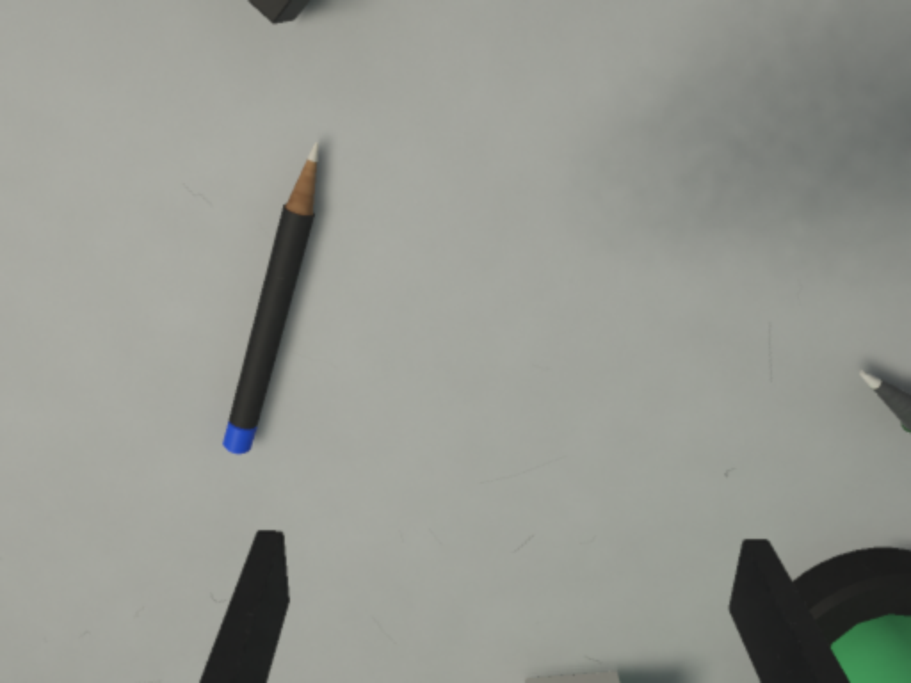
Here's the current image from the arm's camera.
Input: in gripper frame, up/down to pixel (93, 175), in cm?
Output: 3.1 centimeters up.
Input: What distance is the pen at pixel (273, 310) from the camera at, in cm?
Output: 26.6 centimeters.
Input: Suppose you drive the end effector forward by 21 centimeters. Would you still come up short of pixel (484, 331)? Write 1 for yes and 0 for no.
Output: 0
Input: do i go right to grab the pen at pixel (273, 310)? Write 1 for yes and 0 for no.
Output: 0
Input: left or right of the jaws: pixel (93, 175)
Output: Left.
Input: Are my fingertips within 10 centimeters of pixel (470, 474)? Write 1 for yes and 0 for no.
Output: 0
